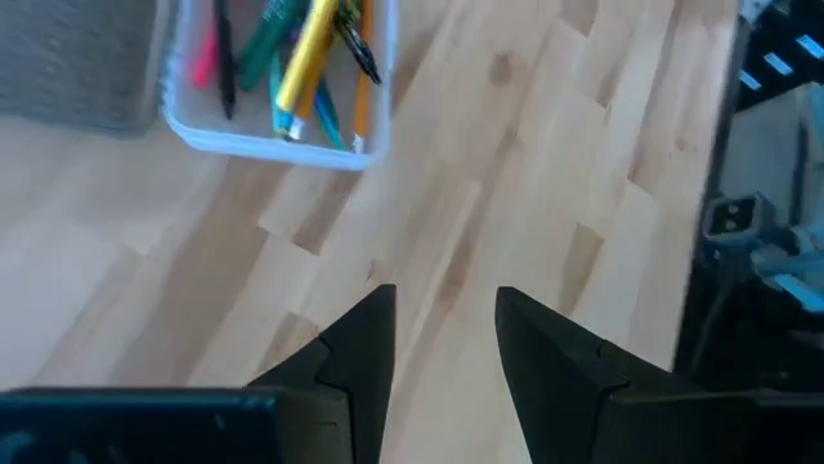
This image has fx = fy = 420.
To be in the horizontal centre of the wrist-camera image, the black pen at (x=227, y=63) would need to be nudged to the right.
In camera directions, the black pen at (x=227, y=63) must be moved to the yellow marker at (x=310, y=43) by 0.06 metres to the right, 0.01 metres up and 0.00 metres forward.
